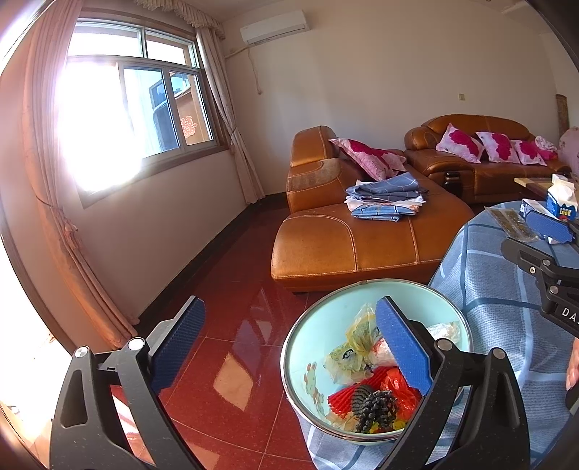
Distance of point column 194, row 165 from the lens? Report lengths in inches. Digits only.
67.4
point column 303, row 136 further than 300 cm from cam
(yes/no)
no
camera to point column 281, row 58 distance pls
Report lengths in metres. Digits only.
1.943
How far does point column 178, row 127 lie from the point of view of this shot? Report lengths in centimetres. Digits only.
158.1
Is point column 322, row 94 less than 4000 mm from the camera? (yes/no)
yes
